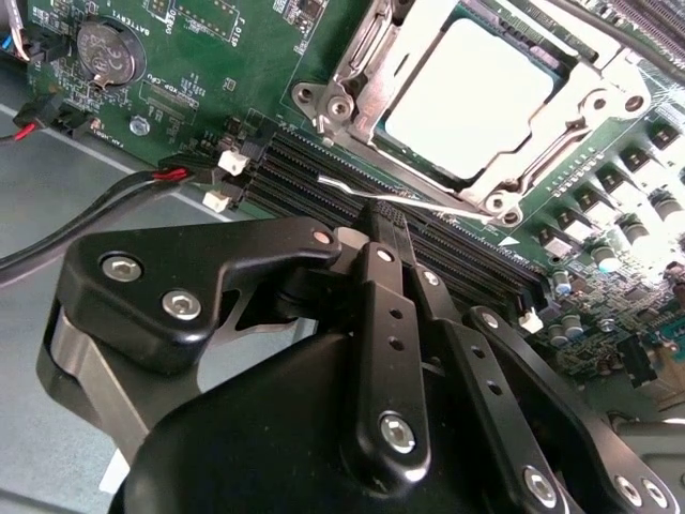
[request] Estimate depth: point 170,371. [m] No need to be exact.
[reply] The camera is 0.07 m from point 170,371.
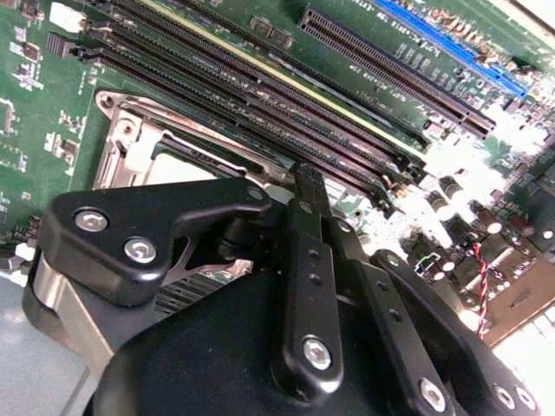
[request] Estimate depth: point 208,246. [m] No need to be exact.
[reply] The camera is 0.11 m from point 208,246.
